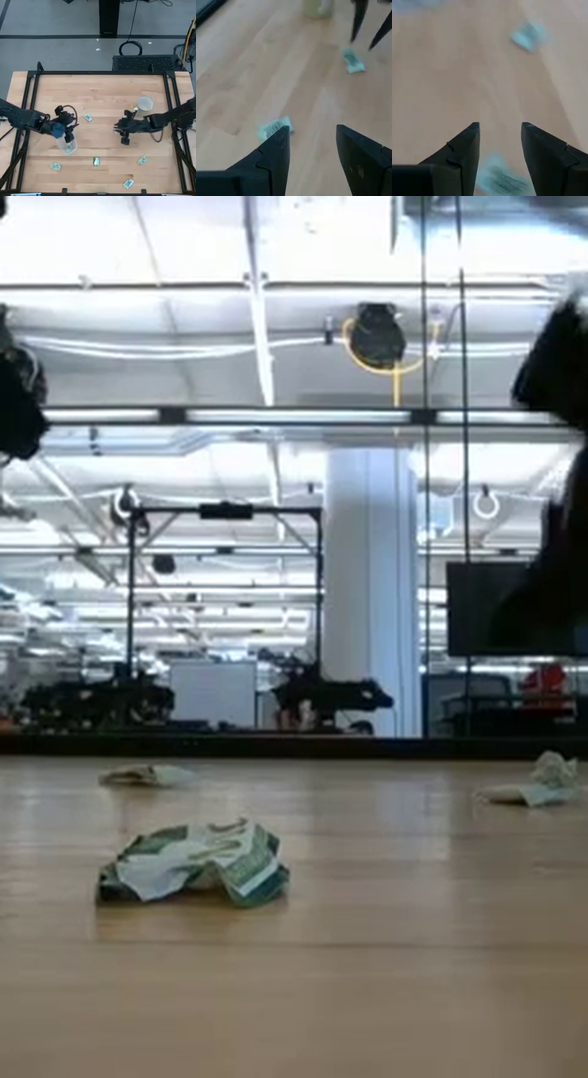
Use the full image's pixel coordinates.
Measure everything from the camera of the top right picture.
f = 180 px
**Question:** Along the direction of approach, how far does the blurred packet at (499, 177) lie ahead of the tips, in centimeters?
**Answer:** About 2.2 centimeters

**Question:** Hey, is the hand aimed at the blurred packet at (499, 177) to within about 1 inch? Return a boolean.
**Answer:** False

